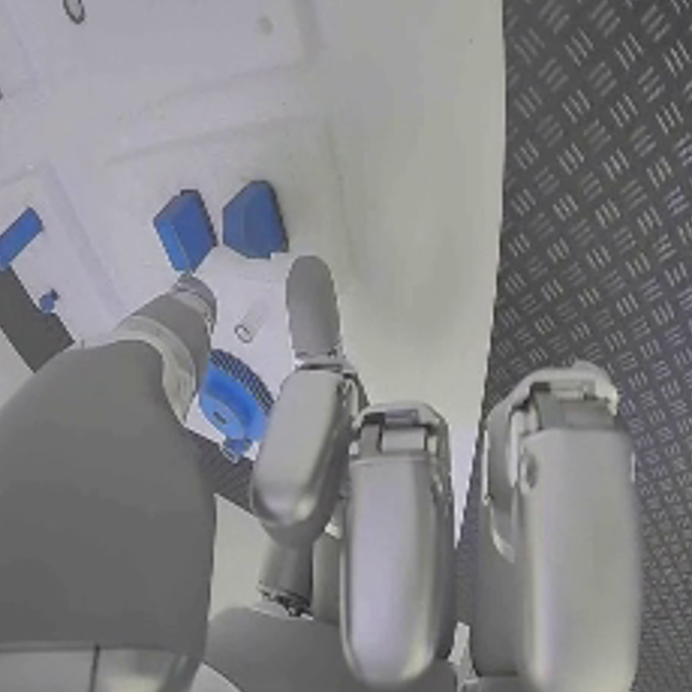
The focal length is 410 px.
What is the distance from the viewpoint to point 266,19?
96mm

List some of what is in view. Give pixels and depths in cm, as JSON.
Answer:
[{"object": "blue pegs", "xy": [260, 221], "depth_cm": 12.7}]

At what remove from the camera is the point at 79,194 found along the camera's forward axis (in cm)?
18.5

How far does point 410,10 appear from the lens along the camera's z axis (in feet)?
0.291

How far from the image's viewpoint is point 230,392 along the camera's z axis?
9.15 inches

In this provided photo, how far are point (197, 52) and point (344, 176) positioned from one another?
0.179ft

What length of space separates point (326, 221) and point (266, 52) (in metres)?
0.047

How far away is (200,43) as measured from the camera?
106 millimetres

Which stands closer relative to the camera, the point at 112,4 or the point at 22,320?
the point at 112,4

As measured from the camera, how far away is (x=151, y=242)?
0.182 m

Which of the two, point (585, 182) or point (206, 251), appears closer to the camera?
point (585, 182)

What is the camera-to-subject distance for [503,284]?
0.432ft

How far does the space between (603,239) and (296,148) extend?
0.304 ft

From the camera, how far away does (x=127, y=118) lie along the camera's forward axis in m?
0.136

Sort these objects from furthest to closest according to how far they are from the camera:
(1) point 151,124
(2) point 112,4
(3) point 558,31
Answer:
(1) point 151,124 > (2) point 112,4 > (3) point 558,31

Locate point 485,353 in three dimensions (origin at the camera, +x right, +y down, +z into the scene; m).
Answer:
(0.050, 0.002, 0.144)

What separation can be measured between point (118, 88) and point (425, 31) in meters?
0.111

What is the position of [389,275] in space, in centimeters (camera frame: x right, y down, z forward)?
(1.5, -1.9, 14.1)
